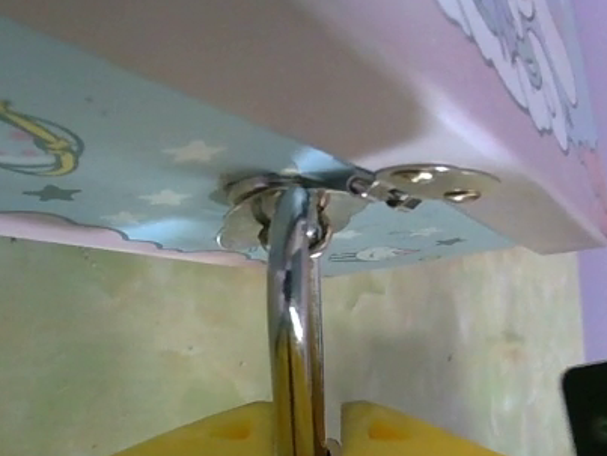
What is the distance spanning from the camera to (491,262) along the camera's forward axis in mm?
335

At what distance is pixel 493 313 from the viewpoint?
1.074 ft

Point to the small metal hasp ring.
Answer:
(318,237)

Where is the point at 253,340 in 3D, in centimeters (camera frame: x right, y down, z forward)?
(-1.3, 2.9, 15.5)

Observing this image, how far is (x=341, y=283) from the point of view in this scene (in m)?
0.195

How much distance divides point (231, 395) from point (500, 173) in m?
0.095

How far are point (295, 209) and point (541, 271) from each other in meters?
0.404

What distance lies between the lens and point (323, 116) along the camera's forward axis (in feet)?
0.191

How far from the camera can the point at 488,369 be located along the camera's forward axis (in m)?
0.312

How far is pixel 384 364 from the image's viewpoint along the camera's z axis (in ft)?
0.707

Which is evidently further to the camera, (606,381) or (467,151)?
(606,381)

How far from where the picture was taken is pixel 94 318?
11.6 centimetres

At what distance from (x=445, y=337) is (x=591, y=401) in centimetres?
7.7

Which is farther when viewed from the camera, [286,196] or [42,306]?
[42,306]

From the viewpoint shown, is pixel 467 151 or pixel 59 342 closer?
pixel 467 151

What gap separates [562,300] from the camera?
19.31 inches

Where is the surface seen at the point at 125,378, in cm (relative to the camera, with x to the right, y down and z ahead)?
(-3.6, 3.0, 12.1)

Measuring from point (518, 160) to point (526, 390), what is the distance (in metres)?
0.331
